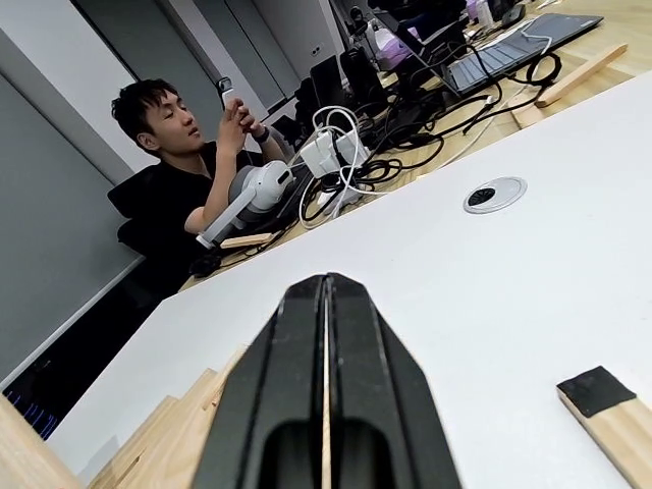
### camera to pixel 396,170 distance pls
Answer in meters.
0.543 m

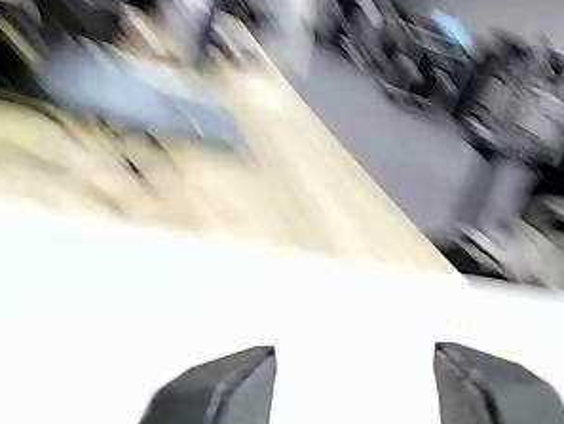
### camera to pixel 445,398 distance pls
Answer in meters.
0.082 m

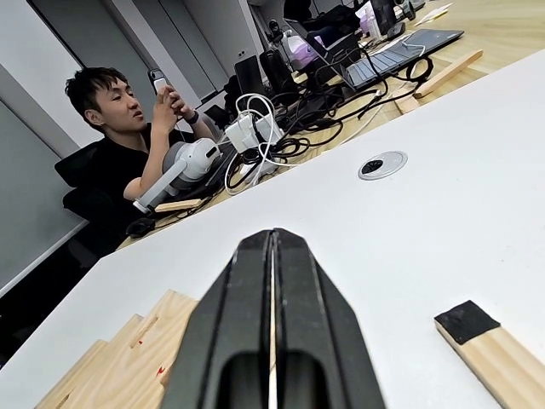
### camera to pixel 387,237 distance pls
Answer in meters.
0.231 m

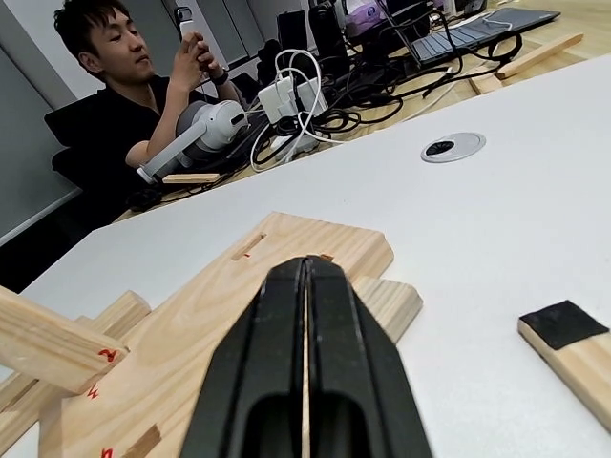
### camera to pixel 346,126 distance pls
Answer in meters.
0.503 m

